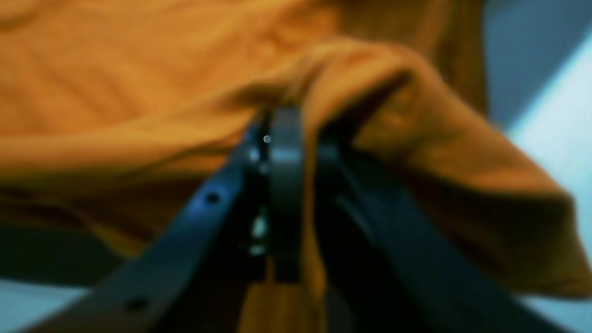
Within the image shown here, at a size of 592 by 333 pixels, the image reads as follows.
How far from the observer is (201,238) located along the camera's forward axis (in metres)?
0.07

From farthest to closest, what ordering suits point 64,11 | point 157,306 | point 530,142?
1. point 64,11
2. point 530,142
3. point 157,306

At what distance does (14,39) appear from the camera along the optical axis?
25.2 cm

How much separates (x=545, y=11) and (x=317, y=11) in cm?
10.9

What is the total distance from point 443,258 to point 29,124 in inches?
9.56

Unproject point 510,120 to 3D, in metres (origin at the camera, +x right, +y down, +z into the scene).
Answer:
(0.096, -0.021, 0.184)

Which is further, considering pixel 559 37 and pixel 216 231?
pixel 559 37

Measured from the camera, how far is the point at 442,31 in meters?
0.18

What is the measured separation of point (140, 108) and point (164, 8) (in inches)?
2.41

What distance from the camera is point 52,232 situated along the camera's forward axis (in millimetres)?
233

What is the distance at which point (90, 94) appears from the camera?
22.8cm

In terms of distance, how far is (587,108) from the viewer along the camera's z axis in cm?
17.7

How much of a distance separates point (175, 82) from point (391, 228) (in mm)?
172

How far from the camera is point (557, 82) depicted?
0.18 meters

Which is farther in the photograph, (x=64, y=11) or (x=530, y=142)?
(x=64, y=11)

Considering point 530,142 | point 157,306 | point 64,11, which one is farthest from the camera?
point 64,11

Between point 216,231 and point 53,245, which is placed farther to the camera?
point 53,245

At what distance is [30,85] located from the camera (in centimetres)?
24.0

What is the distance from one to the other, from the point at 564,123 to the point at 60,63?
0.866 ft

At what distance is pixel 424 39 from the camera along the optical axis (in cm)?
18.3

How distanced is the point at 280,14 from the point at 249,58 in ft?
0.09

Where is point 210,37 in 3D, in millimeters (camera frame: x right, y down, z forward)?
(-45, -68, 217)

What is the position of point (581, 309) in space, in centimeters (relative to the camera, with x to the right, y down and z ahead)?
(10.9, 5.5, 15.7)
